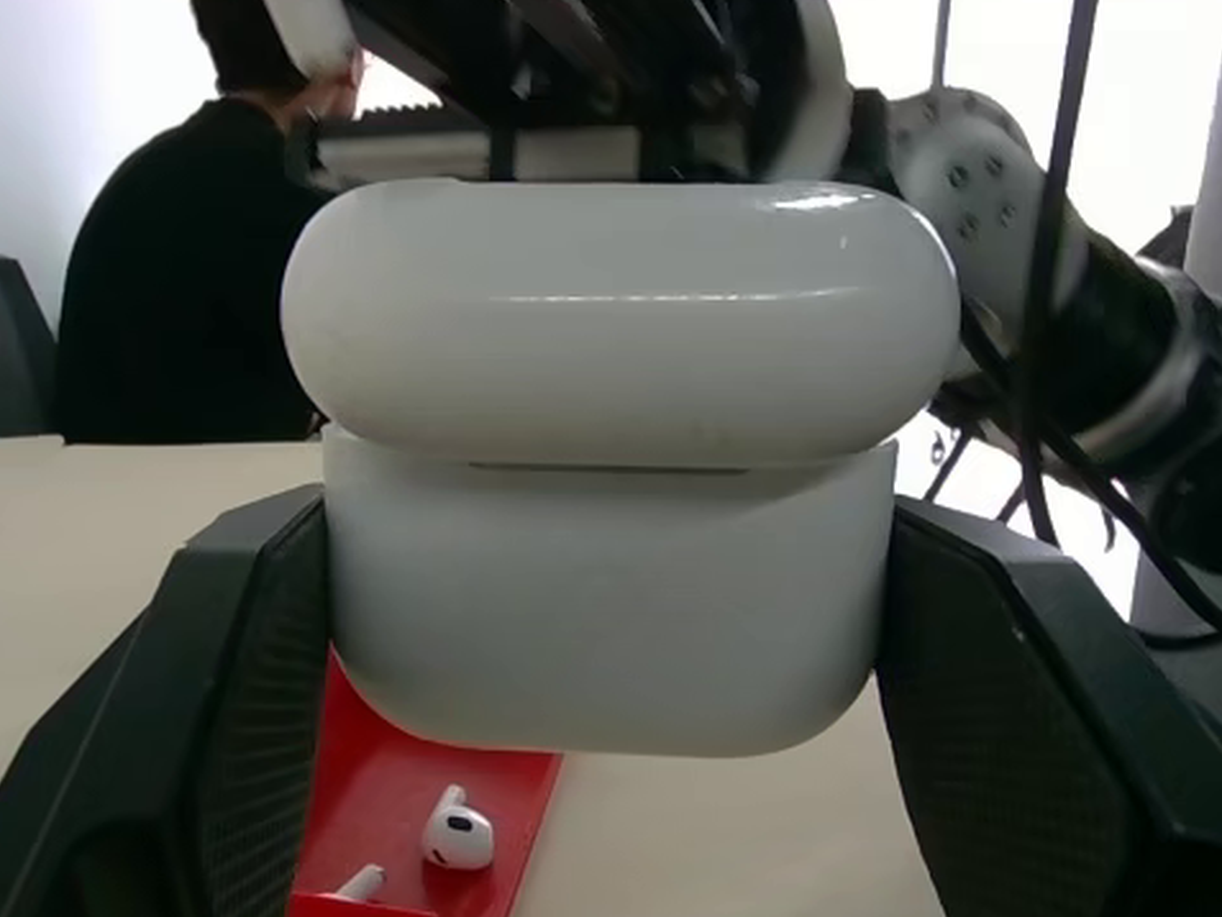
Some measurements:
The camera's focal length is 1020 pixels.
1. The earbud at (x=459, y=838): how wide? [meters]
Approximately 0.017 m
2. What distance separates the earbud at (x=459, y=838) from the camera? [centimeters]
Approximately 26.1 cm
